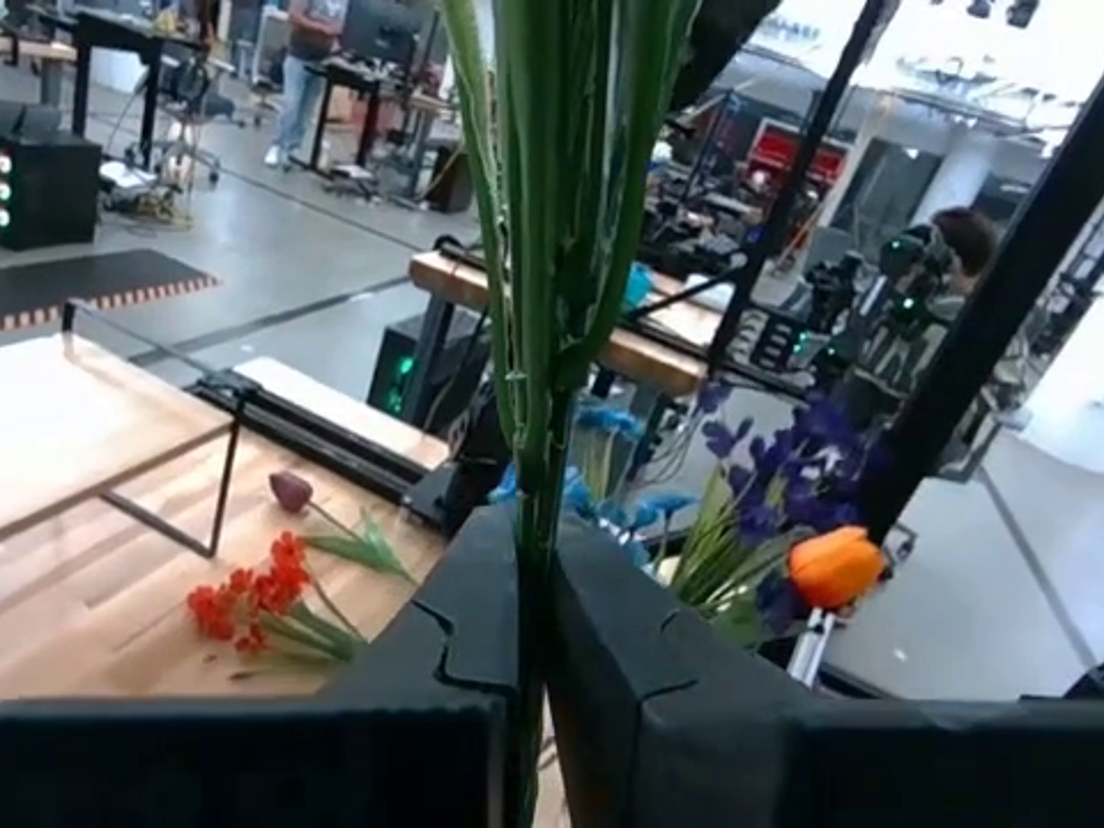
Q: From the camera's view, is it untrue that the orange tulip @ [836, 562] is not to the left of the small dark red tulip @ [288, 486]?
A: No
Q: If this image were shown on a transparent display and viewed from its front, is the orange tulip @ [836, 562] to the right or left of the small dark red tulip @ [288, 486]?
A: Right
